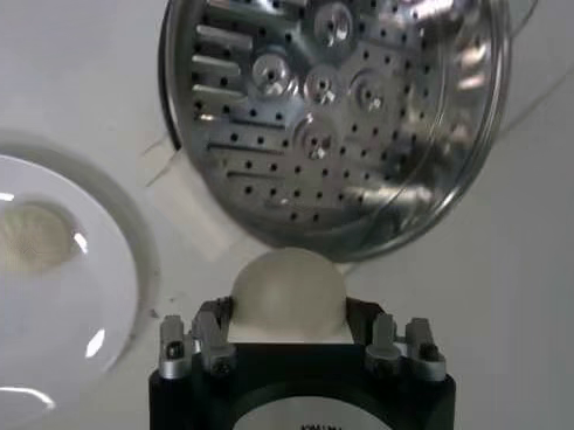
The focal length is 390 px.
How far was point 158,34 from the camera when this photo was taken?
0.432m

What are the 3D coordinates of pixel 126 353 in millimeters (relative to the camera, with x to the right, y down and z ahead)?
(-210, 182, 496)

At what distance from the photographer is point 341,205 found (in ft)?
1.303

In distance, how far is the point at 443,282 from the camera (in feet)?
2.212

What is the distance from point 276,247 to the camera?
1.011 feet

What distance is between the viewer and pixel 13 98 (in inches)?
15.46

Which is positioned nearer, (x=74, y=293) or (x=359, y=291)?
(x=74, y=293)

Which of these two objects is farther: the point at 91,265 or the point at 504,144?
the point at 504,144

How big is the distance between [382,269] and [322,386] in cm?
49.7

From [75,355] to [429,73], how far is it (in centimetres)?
52.4

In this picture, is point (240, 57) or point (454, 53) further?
point (454, 53)

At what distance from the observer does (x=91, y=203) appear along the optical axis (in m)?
0.417

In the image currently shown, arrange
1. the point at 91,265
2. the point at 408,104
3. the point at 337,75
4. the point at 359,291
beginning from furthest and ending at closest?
the point at 359,291, the point at 91,265, the point at 408,104, the point at 337,75

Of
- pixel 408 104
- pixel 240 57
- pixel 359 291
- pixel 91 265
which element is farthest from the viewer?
pixel 359 291

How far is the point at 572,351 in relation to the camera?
857 millimetres

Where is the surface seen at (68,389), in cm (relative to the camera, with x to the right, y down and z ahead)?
(-27.5, 21.9, 46.9)

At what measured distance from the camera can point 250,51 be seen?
0.330 m

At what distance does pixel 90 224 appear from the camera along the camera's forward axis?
0.429 m

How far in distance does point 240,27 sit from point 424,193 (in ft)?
0.758

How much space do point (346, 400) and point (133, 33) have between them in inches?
17.09

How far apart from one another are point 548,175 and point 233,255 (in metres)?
0.590

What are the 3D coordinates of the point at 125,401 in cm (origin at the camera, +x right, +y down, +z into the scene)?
(-21.8, 25.2, 50.9)

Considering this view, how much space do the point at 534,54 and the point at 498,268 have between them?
0.365m
